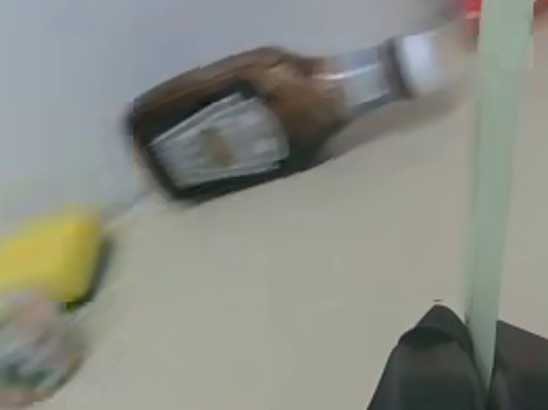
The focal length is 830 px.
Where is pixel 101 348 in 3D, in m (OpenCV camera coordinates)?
(-0.092, 0.079, 0.458)

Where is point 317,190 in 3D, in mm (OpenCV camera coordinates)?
(26, -7, 492)

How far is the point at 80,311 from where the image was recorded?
0.501 m

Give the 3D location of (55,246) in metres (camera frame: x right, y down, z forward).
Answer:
(-0.128, 0.027, 0.511)

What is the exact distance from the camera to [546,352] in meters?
0.079

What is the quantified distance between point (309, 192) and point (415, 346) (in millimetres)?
414

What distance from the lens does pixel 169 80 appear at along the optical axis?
524 millimetres

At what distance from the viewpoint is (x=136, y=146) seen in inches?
20.39

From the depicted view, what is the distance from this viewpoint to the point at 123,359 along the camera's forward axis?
0.440 meters

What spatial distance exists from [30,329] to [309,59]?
212 mm

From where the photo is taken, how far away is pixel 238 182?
528 millimetres

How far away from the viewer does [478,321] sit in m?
0.087

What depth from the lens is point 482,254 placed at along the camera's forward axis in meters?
0.094

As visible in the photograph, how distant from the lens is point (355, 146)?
0.517m
